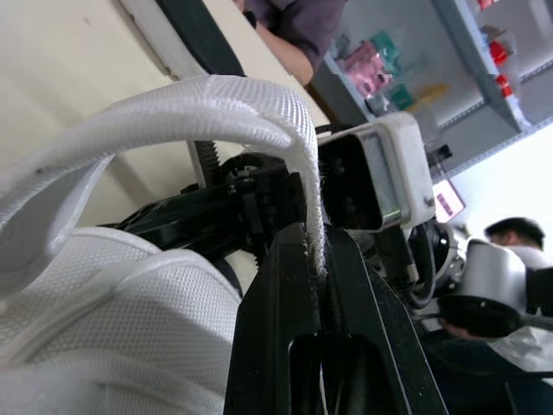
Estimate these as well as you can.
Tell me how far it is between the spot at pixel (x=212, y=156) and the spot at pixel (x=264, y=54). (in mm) ~397 mm
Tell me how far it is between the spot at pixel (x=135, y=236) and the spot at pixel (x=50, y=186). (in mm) ~39 mm
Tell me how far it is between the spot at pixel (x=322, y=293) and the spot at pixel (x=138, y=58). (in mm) ~248 mm
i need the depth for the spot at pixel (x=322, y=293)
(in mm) ~70 mm
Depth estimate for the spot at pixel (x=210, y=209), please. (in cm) ~14.7 cm
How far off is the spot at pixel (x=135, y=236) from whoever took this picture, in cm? ~10.7 cm
